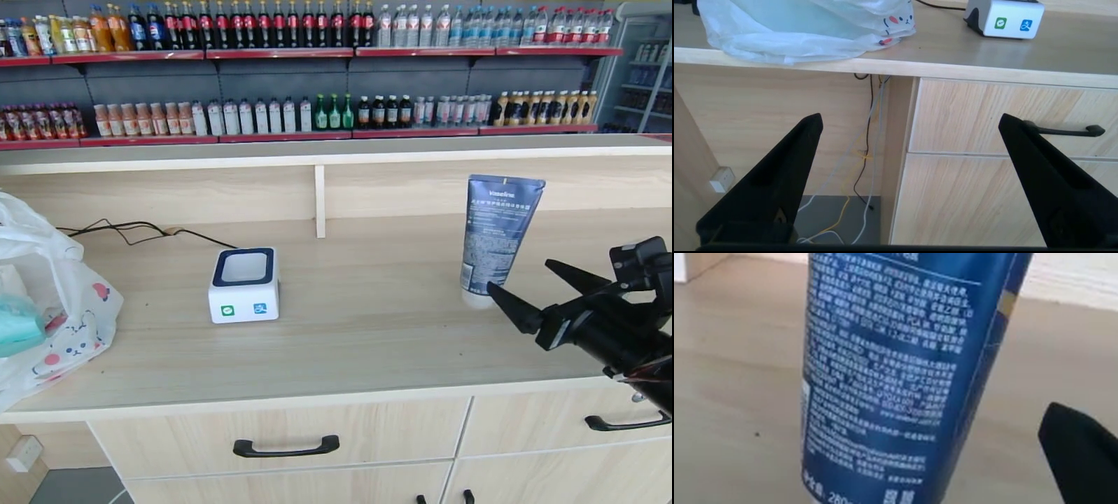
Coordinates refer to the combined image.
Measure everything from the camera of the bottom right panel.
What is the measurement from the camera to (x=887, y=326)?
16.6 cm

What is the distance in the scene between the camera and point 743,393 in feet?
1.067

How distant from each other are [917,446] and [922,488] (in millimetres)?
19

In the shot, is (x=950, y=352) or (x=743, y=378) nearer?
(x=950, y=352)

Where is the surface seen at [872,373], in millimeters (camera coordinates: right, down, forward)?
(-7, -1, 172)

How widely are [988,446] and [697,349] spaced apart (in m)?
0.208

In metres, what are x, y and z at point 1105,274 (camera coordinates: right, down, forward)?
(0.177, -0.086, 0.520)

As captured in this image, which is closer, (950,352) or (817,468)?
(950,352)

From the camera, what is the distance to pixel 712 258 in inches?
20.74

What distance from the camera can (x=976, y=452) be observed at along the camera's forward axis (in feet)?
0.996

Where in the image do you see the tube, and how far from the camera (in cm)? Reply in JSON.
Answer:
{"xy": [922, 332], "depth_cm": 16.3}

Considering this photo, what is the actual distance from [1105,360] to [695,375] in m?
0.299

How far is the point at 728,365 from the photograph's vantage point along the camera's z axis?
355 millimetres

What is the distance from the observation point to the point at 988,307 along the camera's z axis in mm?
160

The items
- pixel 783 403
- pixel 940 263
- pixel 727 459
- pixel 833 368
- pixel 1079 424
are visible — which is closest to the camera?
pixel 1079 424

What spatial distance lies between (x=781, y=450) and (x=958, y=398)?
13.5 centimetres

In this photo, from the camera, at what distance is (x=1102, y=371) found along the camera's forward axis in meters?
0.420

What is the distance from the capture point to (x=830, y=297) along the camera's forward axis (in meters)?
0.179
